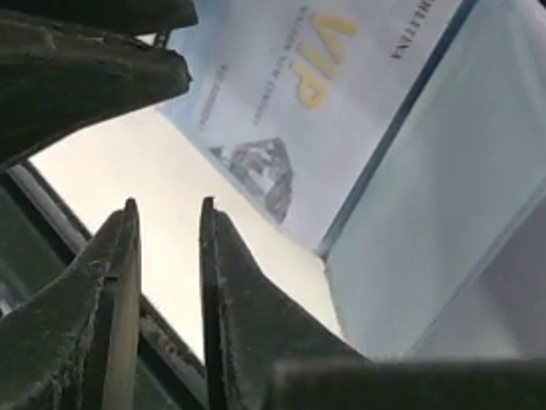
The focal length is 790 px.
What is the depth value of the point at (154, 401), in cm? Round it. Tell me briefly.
The point at (154, 401) sits 32 centimetres from the camera.
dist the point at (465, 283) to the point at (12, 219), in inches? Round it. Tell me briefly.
Measured in 3D, the distance from the point at (465, 283) to the point at (12, 219) is 10 inches.
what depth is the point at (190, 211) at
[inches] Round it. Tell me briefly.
The camera sees the point at (190, 211) at a depth of 10 inches.
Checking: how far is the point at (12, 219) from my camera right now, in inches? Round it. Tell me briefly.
From the viewpoint of this photo, the point at (12, 219) is 15 inches away.
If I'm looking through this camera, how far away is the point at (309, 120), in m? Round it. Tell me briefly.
Seen from the camera, the point at (309, 120) lies at a depth of 0.20 metres.
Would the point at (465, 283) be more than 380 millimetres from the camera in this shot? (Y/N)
N.
